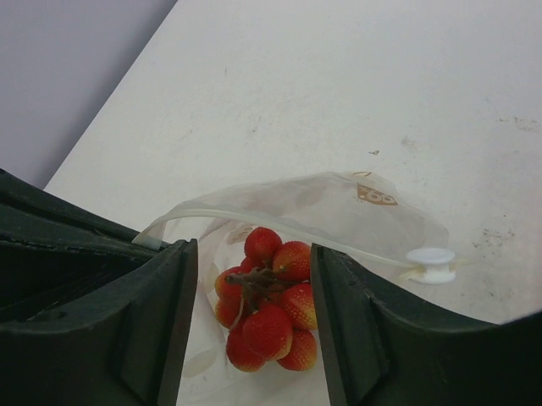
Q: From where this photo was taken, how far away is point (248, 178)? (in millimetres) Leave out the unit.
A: 459
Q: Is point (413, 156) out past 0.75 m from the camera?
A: No
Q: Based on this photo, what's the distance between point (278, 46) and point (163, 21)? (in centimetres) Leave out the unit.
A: 28.6
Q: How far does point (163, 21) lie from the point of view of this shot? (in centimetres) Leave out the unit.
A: 70.4
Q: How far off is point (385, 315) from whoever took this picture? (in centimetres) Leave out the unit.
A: 7.3
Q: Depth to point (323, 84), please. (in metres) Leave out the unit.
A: 0.501
